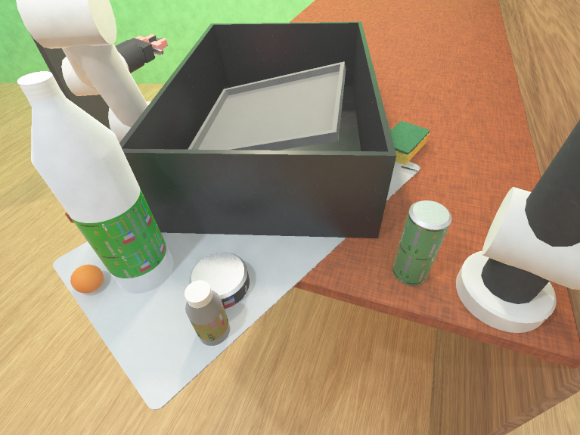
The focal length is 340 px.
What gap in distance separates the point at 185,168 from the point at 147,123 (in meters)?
0.14

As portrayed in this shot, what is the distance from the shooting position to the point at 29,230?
178.6 cm

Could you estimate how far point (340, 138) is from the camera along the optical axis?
794 millimetres

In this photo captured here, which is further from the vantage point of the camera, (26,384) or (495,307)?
(26,384)

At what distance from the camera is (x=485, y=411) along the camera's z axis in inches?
27.12

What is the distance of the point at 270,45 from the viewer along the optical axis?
3.028ft

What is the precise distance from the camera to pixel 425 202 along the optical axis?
44.4 centimetres

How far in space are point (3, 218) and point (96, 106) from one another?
2.611 ft

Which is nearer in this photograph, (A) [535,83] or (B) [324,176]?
(B) [324,176]

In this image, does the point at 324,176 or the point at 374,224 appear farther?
the point at 374,224

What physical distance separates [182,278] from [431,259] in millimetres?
373

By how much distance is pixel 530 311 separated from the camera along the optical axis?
43.5 centimetres

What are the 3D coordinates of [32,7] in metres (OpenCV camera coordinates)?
(-0.325, -0.265, 0.429)

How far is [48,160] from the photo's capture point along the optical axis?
0.35 metres

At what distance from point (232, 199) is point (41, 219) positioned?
181.0cm

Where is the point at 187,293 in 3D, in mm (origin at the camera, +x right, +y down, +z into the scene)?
(-120, 89, 397)

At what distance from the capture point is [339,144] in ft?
2.54
